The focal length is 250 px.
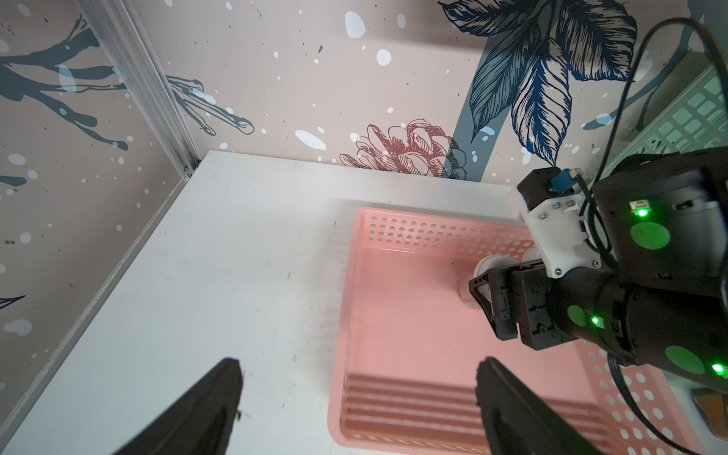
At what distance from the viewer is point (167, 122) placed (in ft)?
1.602

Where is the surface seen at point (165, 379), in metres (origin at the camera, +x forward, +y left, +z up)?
(0.305, 0.232, -0.177)

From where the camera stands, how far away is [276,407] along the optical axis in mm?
296

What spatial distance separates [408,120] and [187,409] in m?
0.490

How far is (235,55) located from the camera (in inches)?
16.69

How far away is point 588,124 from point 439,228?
35.2 centimetres

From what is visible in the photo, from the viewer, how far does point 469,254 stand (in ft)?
1.371

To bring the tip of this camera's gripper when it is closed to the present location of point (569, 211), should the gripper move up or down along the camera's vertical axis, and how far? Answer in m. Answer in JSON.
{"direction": "up", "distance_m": 0.059}

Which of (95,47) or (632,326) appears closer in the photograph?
(632,326)

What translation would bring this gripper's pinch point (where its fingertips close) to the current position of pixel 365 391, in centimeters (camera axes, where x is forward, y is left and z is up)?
(21.3, -0.7, -14.2)

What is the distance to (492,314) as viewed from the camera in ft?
0.802

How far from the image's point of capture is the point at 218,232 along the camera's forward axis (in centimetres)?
43.2

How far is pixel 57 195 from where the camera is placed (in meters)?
0.344

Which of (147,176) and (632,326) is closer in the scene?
(632,326)

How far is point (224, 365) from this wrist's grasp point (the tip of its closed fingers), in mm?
47

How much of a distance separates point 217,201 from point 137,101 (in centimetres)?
20.2

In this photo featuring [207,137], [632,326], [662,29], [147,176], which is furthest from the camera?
[207,137]

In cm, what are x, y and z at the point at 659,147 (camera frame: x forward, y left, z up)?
(38.8, -45.7, 10.6)

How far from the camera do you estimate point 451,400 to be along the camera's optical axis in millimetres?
309

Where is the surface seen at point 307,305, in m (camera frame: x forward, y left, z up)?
(0.369, 0.075, -0.113)

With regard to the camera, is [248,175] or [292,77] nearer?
[292,77]

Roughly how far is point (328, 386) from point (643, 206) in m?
0.324

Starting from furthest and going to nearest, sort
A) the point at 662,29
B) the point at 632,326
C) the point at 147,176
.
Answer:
1. the point at 147,176
2. the point at 662,29
3. the point at 632,326

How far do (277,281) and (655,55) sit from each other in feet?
2.124

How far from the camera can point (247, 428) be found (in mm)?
284

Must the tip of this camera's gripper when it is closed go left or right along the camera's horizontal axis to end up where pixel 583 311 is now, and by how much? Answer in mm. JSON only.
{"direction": "right", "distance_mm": 158}

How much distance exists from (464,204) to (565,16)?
291 millimetres
